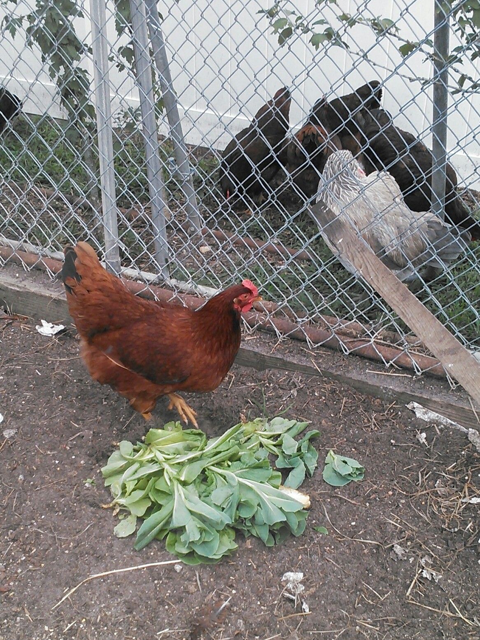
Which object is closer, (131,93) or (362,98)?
(362,98)

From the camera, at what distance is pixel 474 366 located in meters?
1.67

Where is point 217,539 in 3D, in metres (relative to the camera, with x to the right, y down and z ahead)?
(-0.08, 0.74, 1.93)

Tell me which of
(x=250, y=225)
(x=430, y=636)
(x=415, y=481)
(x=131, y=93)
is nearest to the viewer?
(x=430, y=636)

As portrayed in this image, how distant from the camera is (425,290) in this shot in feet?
11.5

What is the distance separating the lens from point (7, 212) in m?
3.80

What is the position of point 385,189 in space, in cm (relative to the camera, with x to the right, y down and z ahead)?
(97, -87, 381)

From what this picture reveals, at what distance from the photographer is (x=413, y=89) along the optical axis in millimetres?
4859

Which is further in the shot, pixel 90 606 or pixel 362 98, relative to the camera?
pixel 362 98

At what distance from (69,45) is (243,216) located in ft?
6.35

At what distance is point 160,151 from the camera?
4840 mm

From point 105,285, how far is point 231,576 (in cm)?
126

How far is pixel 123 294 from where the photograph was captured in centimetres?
246

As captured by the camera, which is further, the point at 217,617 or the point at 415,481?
the point at 415,481

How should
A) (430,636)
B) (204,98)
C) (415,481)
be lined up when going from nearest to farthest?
(430,636)
(415,481)
(204,98)

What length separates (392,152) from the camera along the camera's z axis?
4328 mm

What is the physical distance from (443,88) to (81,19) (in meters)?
4.34

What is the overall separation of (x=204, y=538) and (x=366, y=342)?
1.35 m

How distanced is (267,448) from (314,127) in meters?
2.73

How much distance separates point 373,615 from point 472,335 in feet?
5.54

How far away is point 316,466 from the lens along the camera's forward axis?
2.34 m

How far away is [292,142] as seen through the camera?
445 cm

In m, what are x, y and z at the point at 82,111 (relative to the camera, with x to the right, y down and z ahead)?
(-1.10, -1.45, 3.99)
